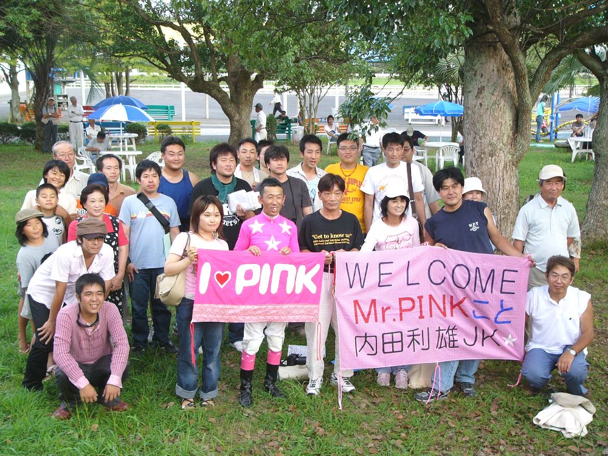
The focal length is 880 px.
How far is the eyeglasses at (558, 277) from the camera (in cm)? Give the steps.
Edges: (548, 276), (573, 279)
Actual size: about 17.5 cm
Size in pixels = sqrt((573 - 548)^2 + (279 - 276)^2) = 25 px
Depth = focal length * actual size / size in pixels = 880 * 17.5 / 25 = 616.0 cm
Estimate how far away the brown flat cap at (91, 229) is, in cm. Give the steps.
Edges: (76, 228), (106, 228)
Actual size: about 20.7 cm
Size in pixels = 106 - 76 = 30 px
Depth = focal length * actual size / size in pixels = 880 * 20.7 / 30 = 607.2 cm
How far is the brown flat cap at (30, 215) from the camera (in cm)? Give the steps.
Edges: (15, 220), (42, 212)
Actual size: about 24.4 cm
Size in pixels = sqrt((42 - 15)^2 + (220 - 212)^2) = 28 px
Depth = focal length * actual size / size in pixels = 880 * 24.4 / 28 = 766.9 cm
